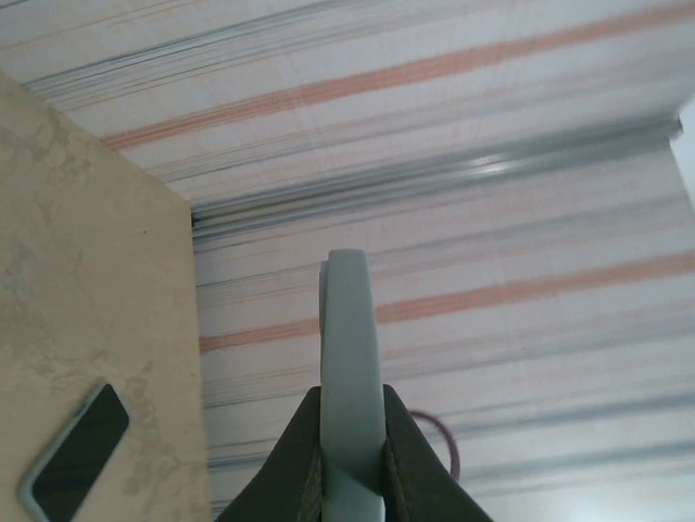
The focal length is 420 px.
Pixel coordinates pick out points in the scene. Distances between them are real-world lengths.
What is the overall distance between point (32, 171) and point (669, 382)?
98.5cm

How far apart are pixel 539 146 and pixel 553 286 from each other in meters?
0.266

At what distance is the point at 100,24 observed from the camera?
1.369 ft

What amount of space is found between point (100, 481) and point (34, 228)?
0.295 m

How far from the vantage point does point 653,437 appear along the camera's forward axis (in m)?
0.698

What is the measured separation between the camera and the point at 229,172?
0.748 meters

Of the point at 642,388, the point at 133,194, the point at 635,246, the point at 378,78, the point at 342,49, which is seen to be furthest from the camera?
the point at 635,246

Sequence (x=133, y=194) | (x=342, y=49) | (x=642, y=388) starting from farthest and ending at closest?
(x=642, y=388), (x=133, y=194), (x=342, y=49)

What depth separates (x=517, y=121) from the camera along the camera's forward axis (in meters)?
0.718

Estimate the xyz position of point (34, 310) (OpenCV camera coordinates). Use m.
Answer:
(-0.321, 0.054, 0.435)

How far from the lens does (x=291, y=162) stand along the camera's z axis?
2.447 ft

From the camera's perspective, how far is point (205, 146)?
65.6 centimetres

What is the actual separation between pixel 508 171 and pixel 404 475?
2.795 feet

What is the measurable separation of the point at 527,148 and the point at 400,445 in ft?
2.772

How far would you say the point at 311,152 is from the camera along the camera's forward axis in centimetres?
72.6

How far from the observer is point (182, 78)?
507 mm

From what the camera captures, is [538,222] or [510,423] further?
[538,222]

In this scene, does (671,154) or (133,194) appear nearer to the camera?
(133,194)

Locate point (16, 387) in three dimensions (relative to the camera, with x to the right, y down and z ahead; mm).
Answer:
(-313, 124, 402)

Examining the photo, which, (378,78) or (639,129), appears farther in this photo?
(639,129)

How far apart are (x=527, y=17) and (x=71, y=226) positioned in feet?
1.970

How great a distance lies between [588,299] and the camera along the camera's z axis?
2.496 feet

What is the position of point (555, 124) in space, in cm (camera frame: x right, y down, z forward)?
(37.9, -23.8, 75.0)
